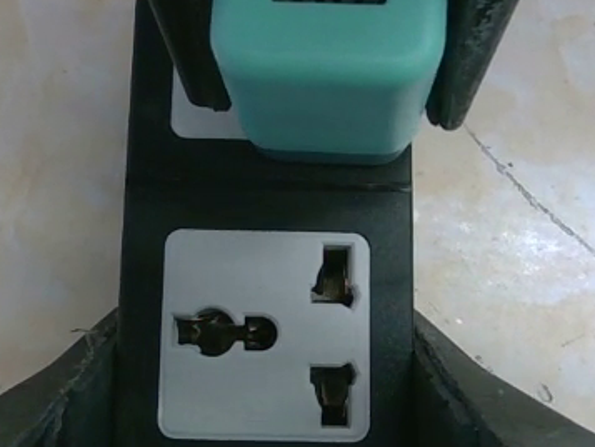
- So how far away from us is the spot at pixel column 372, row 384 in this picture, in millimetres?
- 116 millimetres
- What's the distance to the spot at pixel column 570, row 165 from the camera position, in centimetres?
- 16.3 centimetres
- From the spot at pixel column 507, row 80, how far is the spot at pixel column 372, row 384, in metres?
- 0.087 metres
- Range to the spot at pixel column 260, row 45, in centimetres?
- 7.6 centimetres
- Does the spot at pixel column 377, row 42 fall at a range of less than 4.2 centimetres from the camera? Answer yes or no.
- no
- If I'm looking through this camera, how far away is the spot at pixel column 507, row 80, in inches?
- 6.6 inches
